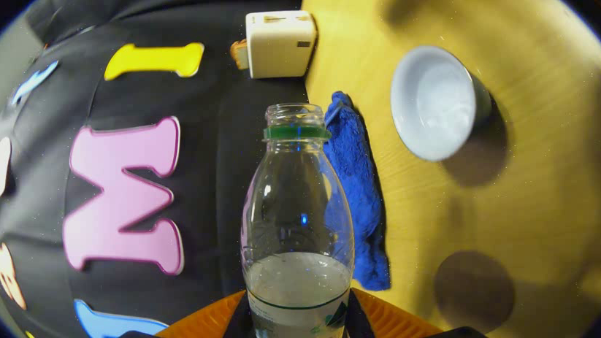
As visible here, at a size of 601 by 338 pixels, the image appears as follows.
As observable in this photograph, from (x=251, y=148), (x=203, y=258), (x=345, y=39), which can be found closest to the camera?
(x=345, y=39)

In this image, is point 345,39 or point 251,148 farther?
point 251,148

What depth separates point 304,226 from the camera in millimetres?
94

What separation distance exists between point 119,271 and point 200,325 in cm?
39.4

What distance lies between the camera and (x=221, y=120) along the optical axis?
49.5 centimetres

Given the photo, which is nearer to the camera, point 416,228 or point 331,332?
point 331,332

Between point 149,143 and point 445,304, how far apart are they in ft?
1.815

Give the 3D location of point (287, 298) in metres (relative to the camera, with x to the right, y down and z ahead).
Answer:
(-0.006, 0.063, 0.088)

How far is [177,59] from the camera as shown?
512 millimetres

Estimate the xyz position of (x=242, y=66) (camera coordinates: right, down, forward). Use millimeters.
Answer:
(-148, -301, 544)

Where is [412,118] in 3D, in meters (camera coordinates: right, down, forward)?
(0.074, -0.039, 0.140)

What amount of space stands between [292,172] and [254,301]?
73 millimetres

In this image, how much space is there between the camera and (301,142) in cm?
10.2

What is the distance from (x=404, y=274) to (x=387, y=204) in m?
0.094

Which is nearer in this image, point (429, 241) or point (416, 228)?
point (429, 241)

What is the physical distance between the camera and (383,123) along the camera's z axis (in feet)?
0.827

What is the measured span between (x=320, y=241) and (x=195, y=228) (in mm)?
368

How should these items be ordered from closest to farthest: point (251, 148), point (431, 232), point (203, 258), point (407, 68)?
point (407, 68) → point (431, 232) → point (203, 258) → point (251, 148)

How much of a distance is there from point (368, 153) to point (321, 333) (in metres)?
0.236

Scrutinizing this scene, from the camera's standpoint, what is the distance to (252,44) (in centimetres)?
43.1

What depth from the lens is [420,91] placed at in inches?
5.25

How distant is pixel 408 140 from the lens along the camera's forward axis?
5.48 inches

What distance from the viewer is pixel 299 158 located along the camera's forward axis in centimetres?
10.0
